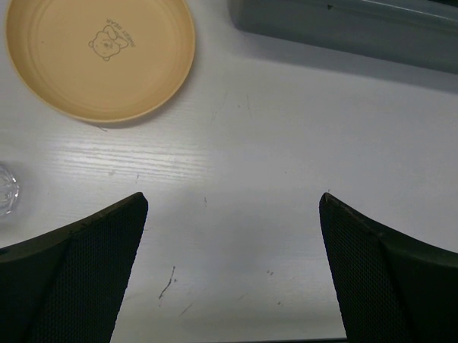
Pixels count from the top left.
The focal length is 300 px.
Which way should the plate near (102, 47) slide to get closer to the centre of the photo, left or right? Right
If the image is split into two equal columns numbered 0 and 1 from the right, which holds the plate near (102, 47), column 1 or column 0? Column 1
